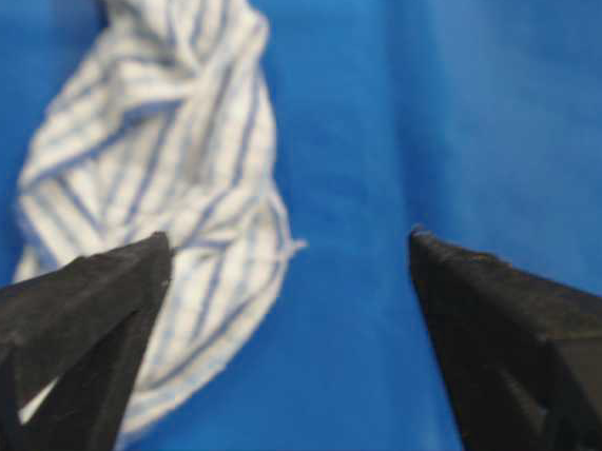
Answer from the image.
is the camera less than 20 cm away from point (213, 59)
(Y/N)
N.

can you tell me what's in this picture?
a crumpled striped cloth lies on a blue fabric-like surface, with two dark gripper fingers reaching in from the bottom corners.

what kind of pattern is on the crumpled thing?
blue and white stripes

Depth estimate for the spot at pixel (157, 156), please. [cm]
About 33.2 cm.

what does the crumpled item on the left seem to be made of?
soft fabric

